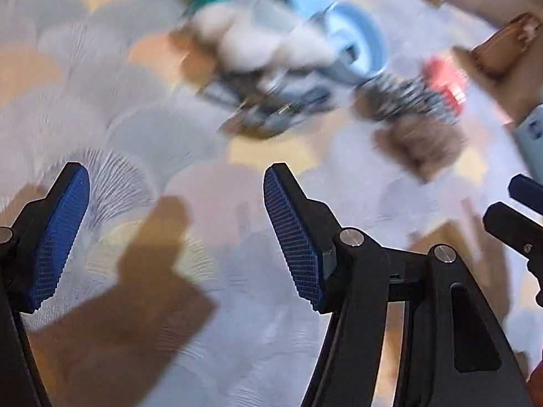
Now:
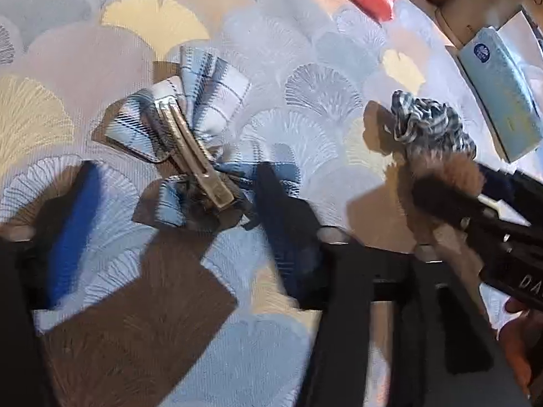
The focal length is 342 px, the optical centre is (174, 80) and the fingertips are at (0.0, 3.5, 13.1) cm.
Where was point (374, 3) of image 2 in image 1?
[447, 101]
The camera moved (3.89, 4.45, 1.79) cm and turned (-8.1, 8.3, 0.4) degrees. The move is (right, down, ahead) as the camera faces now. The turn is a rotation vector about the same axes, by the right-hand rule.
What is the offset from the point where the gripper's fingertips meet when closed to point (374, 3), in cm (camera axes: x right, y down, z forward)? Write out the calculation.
Same point in image 1: (447, 101)
Lens distortion: too large to triangulate
Depth by eye ≈ 23.7 cm
Right of the camera ≈ 16.2 cm
Down from the camera ≈ -6.2 cm
Offset = (right, down, depth) - fingertips = (16.2, -6.2, 23.7) - (0.0, 3.5, 13.1) = (16.2, -9.7, 10.6) cm
Between the fingers? no
